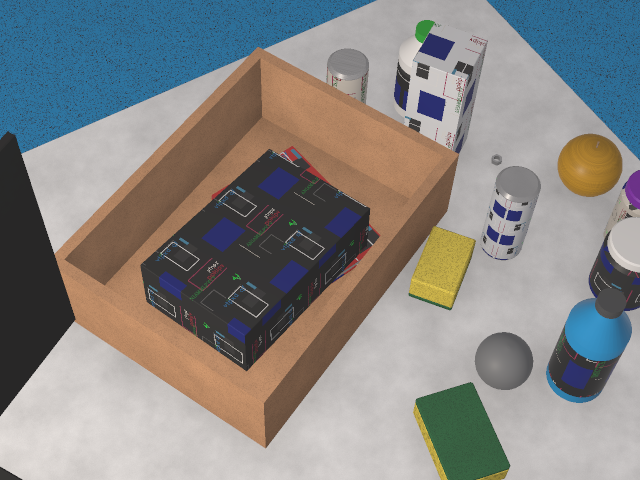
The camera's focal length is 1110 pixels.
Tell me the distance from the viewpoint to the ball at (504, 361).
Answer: ~1.25 meters
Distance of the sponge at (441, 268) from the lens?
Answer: ~1.34 meters
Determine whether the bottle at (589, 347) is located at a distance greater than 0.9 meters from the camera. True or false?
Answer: true
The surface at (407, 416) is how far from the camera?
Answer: ~1.27 meters
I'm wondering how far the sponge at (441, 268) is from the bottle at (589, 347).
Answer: ~0.22 meters
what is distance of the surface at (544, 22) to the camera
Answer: ~2.87 meters
